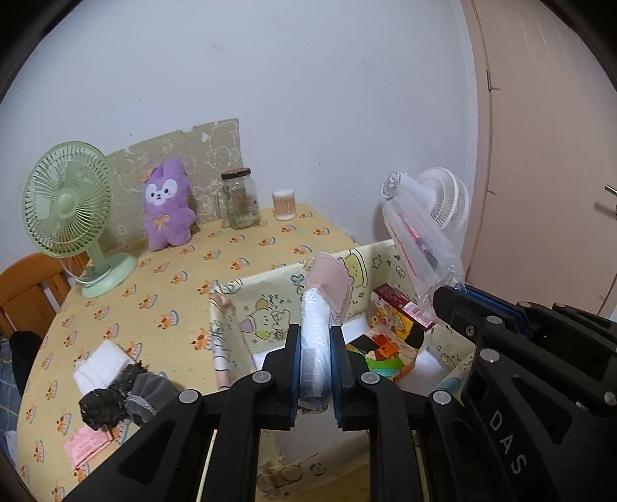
- pixel [225, 218] distance to camera (centimeters): 63.1
- Distance (pixel [299, 344], pixel [473, 272]) (centimeters): 130.0
- depth of pixel [336, 202] (centimeters): 74.8
